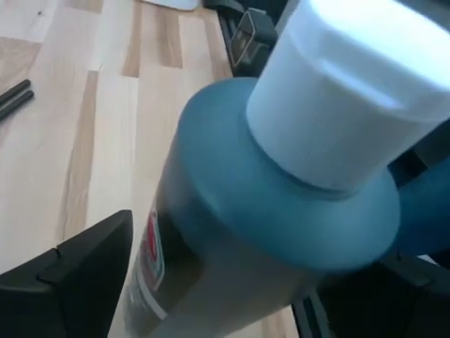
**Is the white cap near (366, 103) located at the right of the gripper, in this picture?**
Yes.

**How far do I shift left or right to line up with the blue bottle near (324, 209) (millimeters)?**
Approximately 14 mm right.

